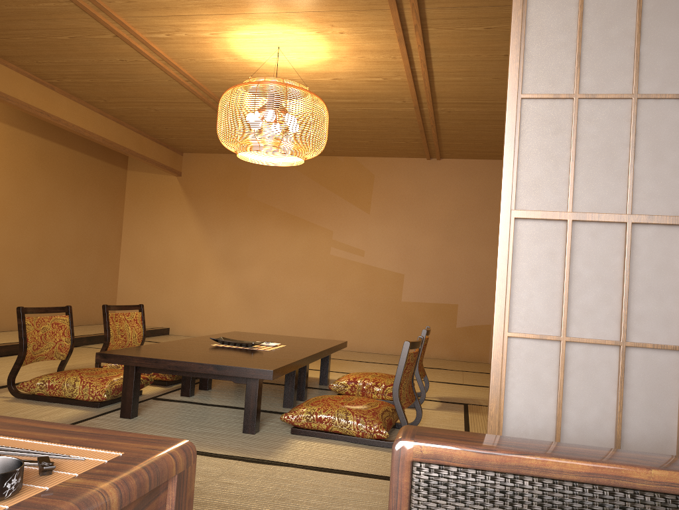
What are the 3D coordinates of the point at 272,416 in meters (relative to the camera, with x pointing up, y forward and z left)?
(-0.89, 3.50, 0.40)

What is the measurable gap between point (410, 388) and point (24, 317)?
2347 millimetres

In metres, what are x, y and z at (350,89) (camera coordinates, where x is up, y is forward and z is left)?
(1.53, 5.08, -0.09)

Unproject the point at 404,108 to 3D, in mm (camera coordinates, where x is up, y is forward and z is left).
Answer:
(1475, 5488, -604)

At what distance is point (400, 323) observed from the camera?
739 cm

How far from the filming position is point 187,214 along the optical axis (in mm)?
8048

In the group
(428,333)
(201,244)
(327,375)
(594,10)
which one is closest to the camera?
(594,10)

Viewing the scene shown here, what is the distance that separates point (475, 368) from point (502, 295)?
210 inches

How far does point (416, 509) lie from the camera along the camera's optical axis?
3.42ft

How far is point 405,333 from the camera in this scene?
7372mm

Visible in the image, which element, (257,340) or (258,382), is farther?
(257,340)

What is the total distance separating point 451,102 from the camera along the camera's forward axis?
5.23 meters

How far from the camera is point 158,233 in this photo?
8.13m

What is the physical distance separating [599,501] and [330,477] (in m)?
1.63

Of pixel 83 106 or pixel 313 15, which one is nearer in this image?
pixel 313 15

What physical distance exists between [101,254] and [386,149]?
3.99 metres

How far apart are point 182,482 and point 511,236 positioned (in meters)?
0.93

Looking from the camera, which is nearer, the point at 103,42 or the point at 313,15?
the point at 313,15

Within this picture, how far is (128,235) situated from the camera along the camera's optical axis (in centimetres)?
821

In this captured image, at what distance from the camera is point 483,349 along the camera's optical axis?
7172mm

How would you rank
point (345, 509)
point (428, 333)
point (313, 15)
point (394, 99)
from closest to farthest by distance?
point (345, 509)
point (313, 15)
point (428, 333)
point (394, 99)

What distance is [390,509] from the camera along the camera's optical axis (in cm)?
105

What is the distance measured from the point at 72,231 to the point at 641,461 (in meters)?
7.29
